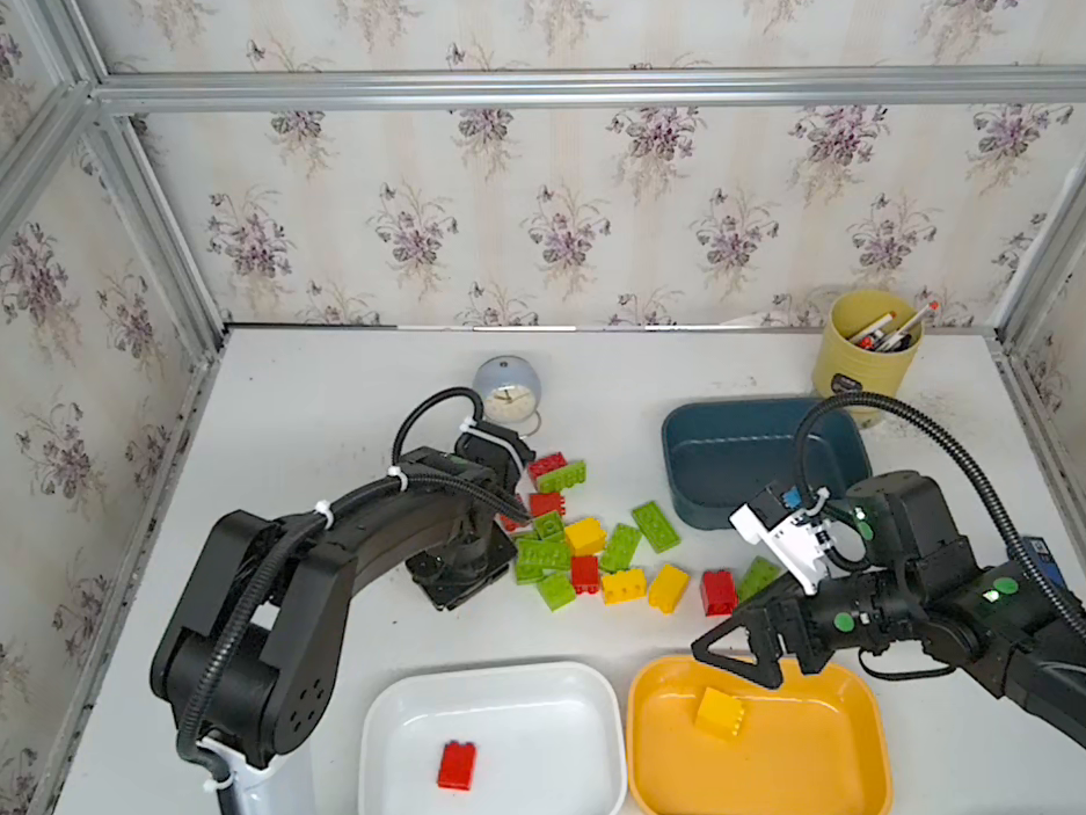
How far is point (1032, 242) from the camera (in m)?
1.19
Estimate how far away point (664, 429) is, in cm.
105.4
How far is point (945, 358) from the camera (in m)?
1.23
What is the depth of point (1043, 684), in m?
0.53
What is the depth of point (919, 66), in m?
1.01
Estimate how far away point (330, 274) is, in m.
1.22
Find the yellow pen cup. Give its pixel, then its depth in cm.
(869, 337), 109.8 cm
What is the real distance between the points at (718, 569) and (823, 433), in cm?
25.5
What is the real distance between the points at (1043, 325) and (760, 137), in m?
0.52
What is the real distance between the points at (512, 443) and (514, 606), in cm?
24.2
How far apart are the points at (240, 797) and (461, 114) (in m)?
0.81
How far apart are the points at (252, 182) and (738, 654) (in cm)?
86.2
